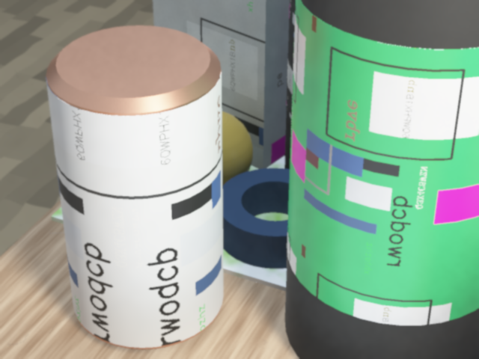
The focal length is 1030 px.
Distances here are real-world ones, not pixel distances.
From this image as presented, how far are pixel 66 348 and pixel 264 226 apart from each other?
0.340 feet

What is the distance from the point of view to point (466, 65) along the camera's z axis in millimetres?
324

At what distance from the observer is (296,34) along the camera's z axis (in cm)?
36.0

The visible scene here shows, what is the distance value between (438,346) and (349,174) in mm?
85

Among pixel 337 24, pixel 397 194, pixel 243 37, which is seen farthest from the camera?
pixel 243 37

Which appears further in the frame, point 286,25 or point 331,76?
point 286,25

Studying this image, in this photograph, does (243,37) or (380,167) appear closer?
(380,167)

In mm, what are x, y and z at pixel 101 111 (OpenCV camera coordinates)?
(-49, -24, 366)

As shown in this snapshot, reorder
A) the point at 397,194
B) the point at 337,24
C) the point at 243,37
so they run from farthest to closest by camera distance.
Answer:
1. the point at 243,37
2. the point at 397,194
3. the point at 337,24

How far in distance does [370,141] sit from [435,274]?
0.198 feet

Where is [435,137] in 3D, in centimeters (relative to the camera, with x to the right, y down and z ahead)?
(6.4, -1.4, 33.8)

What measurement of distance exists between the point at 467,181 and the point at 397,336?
0.235 ft

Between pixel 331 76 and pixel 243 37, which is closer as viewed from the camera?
pixel 331 76

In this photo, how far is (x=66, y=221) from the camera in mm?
412

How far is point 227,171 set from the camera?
1.639ft

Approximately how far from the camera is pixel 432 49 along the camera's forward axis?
1.050 feet

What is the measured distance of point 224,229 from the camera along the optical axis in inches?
18.85

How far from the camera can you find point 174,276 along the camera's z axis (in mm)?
411

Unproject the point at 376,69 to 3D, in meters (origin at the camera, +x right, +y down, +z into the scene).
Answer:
(0.044, -0.035, 0.329)

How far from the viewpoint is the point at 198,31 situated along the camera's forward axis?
20.66 inches

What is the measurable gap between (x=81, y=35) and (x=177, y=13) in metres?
1.806

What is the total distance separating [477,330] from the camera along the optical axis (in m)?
0.402

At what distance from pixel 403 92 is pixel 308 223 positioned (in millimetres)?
75
